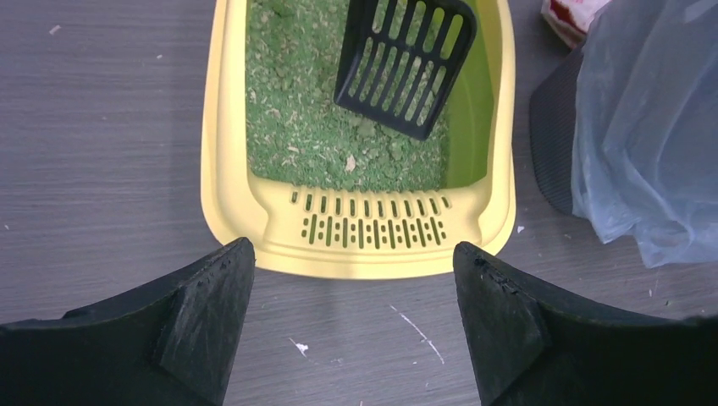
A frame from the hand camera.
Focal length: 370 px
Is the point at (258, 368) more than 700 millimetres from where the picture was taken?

No

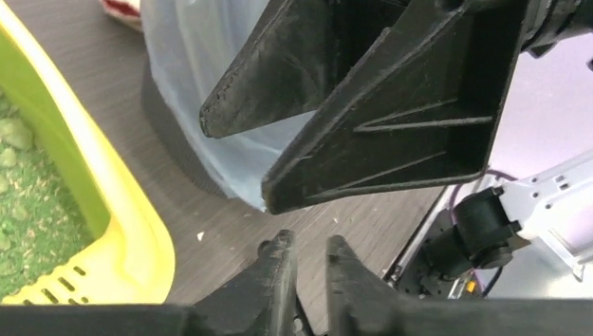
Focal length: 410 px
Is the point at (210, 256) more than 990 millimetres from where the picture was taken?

No

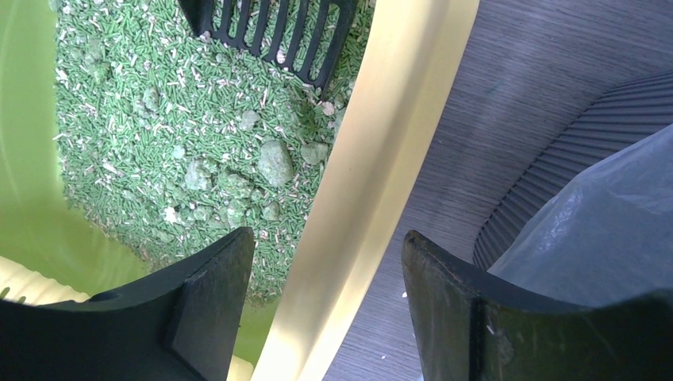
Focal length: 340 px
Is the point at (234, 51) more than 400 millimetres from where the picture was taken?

No

